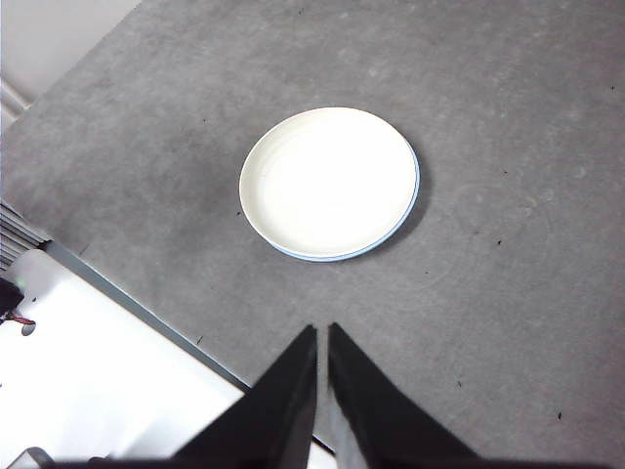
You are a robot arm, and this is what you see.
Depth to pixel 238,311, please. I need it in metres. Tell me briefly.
Pixel 238,311 is at a depth of 0.476 metres.
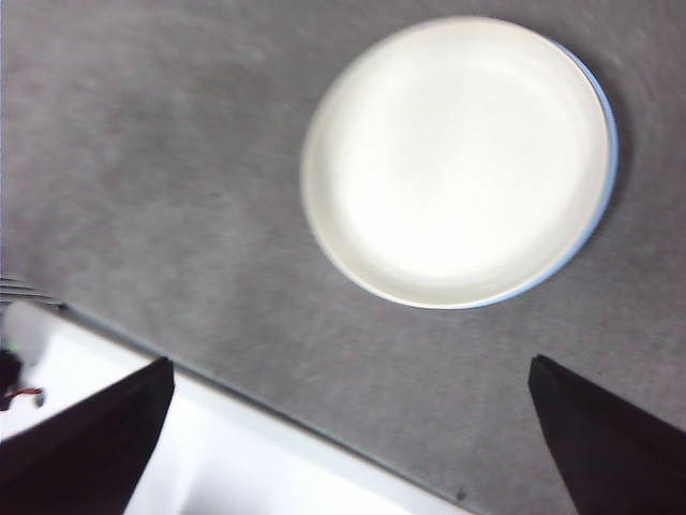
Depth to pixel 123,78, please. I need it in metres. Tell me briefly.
Pixel 123,78 is at a depth of 0.514 metres.
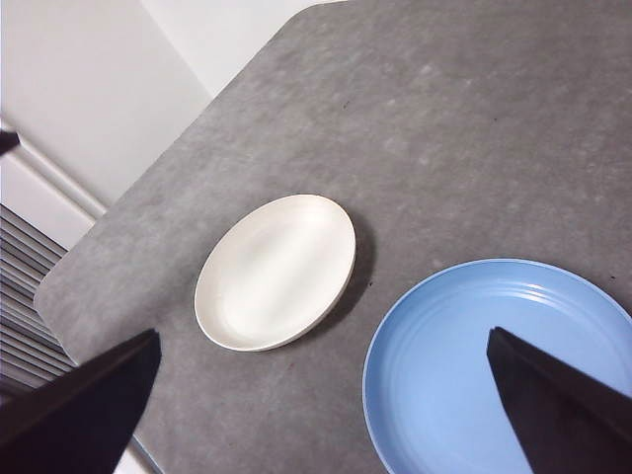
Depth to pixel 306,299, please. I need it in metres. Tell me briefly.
Pixel 306,299 is at a depth of 0.451 metres.
